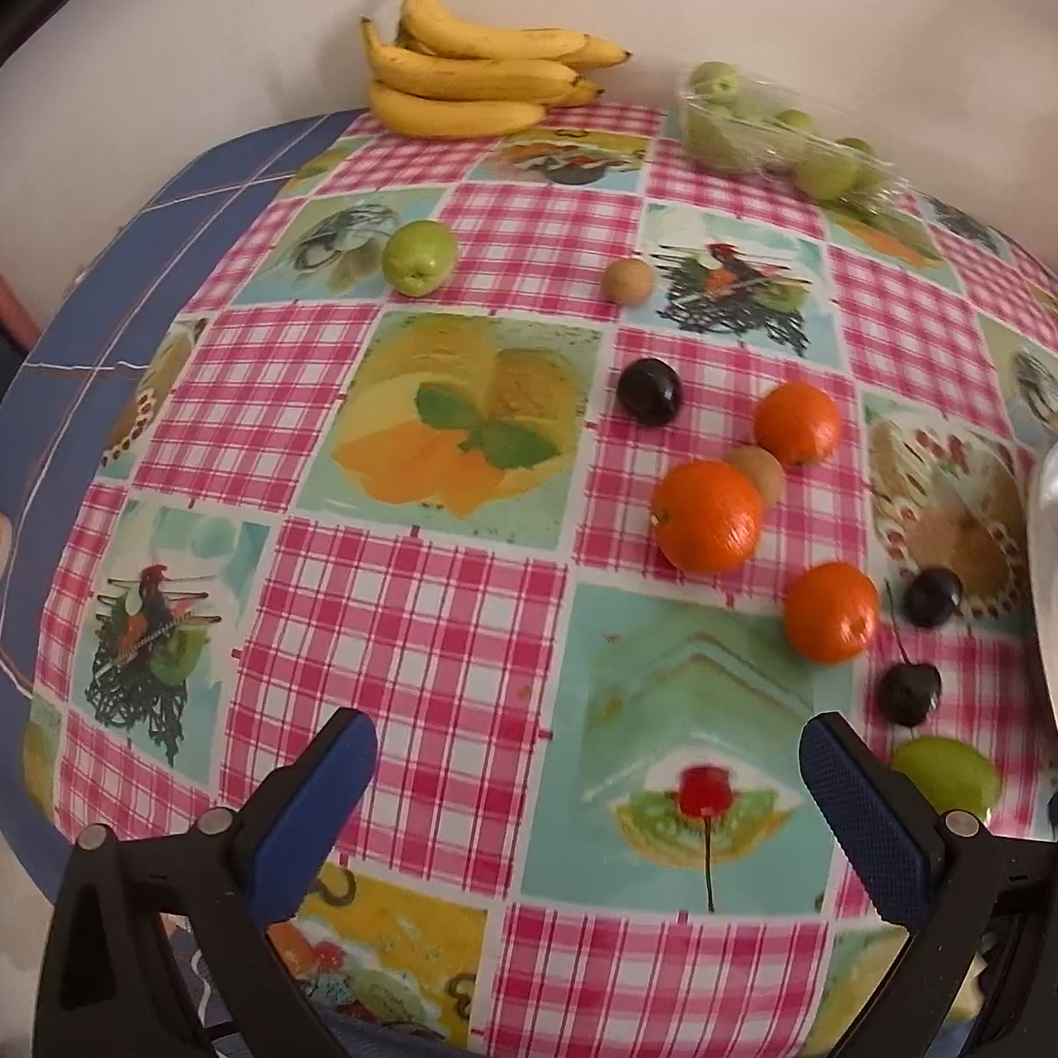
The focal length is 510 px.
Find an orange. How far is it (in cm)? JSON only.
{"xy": [706, 515], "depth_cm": 15.8}
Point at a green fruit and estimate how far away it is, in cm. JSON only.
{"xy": [956, 778], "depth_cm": 13.5}
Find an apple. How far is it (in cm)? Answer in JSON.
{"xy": [420, 253], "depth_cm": 19.9}
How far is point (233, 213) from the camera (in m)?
0.269
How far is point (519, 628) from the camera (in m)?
0.176
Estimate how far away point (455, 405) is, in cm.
20.6
